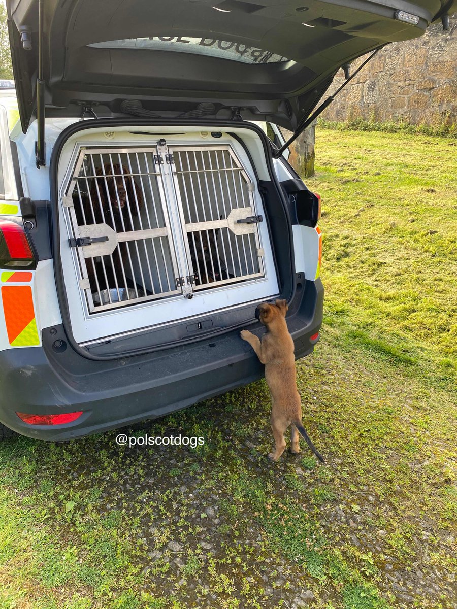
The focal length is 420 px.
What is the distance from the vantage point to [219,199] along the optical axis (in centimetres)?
359

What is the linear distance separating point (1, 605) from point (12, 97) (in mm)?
2719

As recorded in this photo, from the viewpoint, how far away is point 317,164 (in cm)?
927

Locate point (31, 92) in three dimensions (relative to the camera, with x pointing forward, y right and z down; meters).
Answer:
(2.10, -0.98, -1.06)

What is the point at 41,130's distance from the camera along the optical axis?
214 cm

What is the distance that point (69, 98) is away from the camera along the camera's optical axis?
2.41m

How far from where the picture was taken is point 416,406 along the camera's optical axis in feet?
11.1

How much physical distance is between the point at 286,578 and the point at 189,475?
843 millimetres

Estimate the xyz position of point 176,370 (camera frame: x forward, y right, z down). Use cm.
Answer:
(248, -31, 39)

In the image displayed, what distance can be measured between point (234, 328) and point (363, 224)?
442 centimetres

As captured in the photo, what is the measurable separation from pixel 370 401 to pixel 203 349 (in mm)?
1593

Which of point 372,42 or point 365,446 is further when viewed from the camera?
point 365,446

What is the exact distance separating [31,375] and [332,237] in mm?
5162

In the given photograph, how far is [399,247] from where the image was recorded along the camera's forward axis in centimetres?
587

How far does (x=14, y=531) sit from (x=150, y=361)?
1.15 m

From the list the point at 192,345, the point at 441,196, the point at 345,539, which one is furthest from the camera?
the point at 441,196

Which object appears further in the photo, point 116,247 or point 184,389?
point 116,247

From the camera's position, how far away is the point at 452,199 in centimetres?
684

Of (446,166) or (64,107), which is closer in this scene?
(64,107)

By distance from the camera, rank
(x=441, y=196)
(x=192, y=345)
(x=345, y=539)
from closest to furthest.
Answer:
1. (x=345, y=539)
2. (x=192, y=345)
3. (x=441, y=196)

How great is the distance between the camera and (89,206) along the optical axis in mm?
2994

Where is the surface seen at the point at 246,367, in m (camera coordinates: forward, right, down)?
(2.72, 0.12, 0.41)

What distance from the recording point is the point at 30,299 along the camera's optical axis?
2.15 metres
